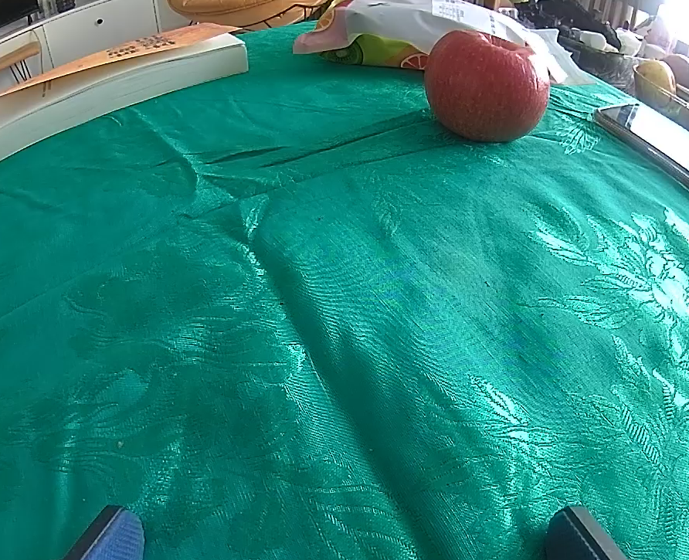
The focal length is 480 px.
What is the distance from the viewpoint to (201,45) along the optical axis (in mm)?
318

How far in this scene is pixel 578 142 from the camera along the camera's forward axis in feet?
0.843

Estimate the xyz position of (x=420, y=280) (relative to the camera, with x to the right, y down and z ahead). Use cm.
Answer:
(2.6, 0.0, 16.3)

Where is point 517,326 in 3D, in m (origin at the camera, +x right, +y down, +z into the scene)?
(0.056, 0.014, 0.148)

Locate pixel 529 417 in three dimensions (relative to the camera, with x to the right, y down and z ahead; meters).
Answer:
(0.053, 0.037, 0.123)

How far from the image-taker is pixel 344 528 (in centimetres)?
10.1

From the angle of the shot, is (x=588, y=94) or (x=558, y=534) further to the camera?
(x=588, y=94)

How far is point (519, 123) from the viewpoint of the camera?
229mm

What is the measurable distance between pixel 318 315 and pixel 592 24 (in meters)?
0.709

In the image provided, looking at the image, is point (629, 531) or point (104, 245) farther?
point (104, 245)

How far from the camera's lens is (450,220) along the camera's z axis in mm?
189

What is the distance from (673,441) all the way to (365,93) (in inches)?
10.23

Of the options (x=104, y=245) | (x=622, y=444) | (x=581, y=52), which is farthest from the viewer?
(x=581, y=52)

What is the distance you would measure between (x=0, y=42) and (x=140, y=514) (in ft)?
8.901

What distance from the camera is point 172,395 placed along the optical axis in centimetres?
12.9

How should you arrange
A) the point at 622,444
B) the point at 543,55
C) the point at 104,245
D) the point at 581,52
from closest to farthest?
the point at 622,444
the point at 104,245
the point at 543,55
the point at 581,52

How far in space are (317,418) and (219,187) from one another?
0.127 metres

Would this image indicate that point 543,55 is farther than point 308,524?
Yes

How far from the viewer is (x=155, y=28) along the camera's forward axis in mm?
2188

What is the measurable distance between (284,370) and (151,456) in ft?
0.149

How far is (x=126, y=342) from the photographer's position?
0.143 metres

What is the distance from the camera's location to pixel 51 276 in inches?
6.70

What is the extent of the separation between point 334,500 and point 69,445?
8.0 centimetres
